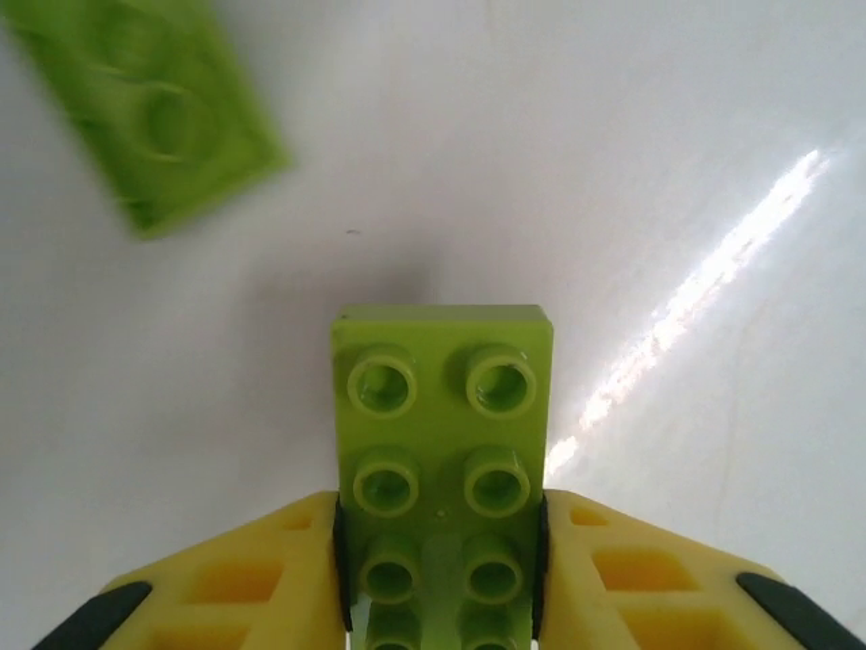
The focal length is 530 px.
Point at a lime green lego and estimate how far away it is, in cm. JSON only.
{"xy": [145, 80], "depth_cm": 9.5}
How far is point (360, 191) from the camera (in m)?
0.109
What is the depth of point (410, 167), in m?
0.108
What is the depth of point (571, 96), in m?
0.105
